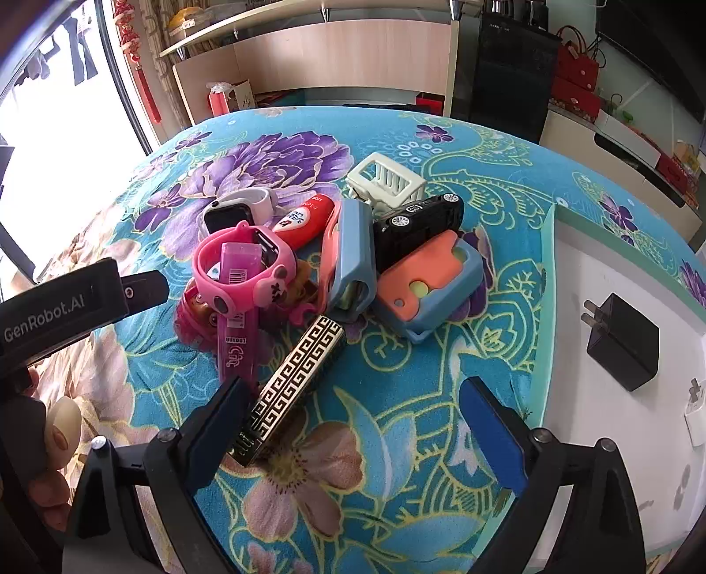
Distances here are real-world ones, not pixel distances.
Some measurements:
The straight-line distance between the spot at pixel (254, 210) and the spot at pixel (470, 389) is 17.4 centimetres.
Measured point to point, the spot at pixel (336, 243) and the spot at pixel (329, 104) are 170.3 centimetres apart.
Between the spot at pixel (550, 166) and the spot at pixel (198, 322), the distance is 36.8 centimetres.
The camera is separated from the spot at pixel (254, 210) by 17.7 centimetres.
